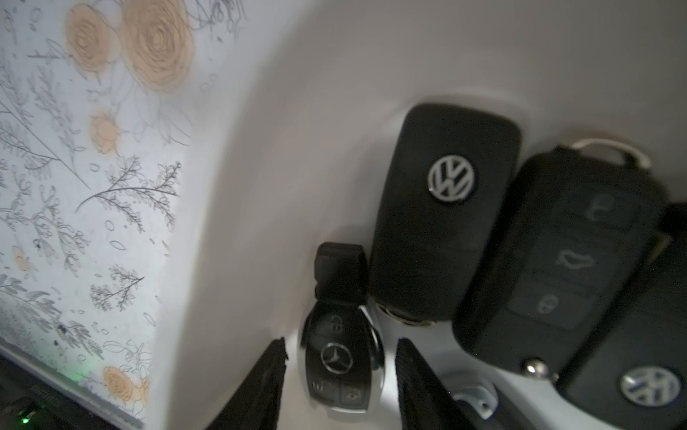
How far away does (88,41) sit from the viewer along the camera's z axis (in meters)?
0.114

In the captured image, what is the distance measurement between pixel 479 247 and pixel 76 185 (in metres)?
0.206

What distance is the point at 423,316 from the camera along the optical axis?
8.0cm

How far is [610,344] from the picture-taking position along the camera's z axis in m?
0.067

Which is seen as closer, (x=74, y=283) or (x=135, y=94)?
(x=135, y=94)

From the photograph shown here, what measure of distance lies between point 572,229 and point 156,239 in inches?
6.87

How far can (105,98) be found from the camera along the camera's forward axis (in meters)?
0.119

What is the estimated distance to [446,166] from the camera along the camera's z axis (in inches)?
2.65

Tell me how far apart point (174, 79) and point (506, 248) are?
0.142 metres

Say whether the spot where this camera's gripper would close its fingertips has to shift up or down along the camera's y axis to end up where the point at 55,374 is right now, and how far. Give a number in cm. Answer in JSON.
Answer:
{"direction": "down", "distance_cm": 6.8}

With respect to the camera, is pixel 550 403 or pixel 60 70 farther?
pixel 60 70

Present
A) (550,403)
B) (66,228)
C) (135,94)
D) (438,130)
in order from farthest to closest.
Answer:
(66,228), (135,94), (550,403), (438,130)

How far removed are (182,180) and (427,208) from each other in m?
0.113

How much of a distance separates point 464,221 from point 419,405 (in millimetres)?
52

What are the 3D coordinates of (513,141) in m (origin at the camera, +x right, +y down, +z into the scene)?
(0.046, -0.018, 0.063)

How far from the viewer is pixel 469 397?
0.292 ft

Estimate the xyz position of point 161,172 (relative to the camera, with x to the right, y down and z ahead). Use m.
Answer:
(-0.089, -0.020, 0.120)

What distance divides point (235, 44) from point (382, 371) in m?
0.134

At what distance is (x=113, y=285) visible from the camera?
15.0 cm

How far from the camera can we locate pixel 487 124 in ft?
0.208

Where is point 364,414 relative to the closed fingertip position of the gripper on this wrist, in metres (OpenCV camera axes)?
(0.010, 0.030, 0.009)

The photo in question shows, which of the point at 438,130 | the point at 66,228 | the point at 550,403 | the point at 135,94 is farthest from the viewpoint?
the point at 66,228

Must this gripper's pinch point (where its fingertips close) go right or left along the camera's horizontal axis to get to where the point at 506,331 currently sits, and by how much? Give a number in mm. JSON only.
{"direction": "right", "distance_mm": 50}

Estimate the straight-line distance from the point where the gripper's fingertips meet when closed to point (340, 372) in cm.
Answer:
0.9

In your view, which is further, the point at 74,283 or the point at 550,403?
the point at 74,283

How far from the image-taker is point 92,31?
112 millimetres

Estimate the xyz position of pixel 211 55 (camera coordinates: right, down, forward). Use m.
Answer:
(-0.053, -0.061, 0.099)
